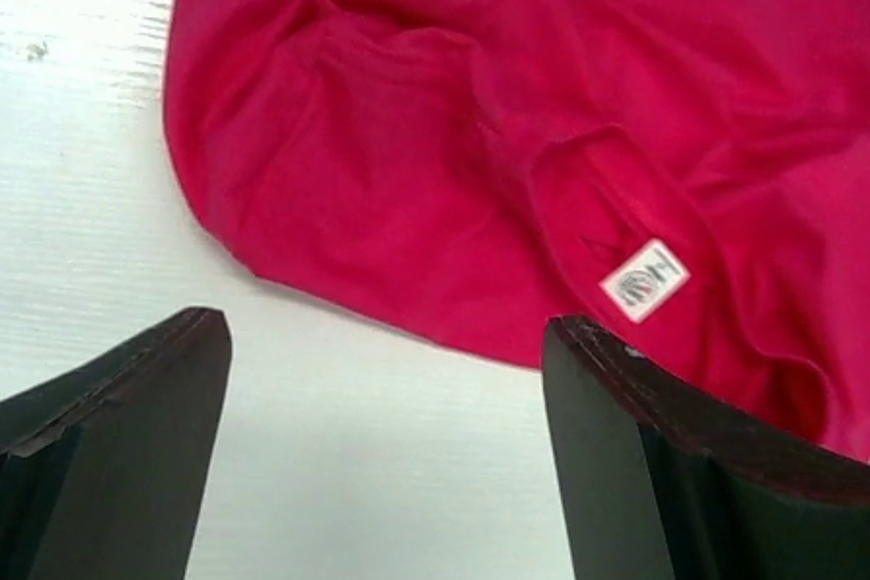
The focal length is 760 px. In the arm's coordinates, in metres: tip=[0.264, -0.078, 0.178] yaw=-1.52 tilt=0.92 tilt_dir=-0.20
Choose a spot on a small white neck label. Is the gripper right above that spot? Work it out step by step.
Small white neck label: pixel (645, 281)
Spot straight below the gripper: (282, 285)
Offset right in the picture: about 0.163 m
Offset up in the picture: about -0.001 m
Picture right, in the arm's axes = (cos(yaw), sin(yaw)) = (cos(-1.52), sin(-1.52)) = (0.051, -0.999)
Picture up, in the arm's axes = (-sin(yaw), cos(yaw)) = (0.999, 0.051)
Move = offset right * picture right + offset up * picture up = 0.163 * (0.051, -0.999) + (-0.001) * (0.999, 0.051) = (0.007, -0.163) m
New position = tip + move = (0.264, -0.078) + (0.007, -0.163) = (0.271, -0.241) m
Distance to move = sqrt(0.007^2 + (-0.163)^2) = 0.163 m
Lined up (within 0.02 m)? 0.163 >= 0.02, so no
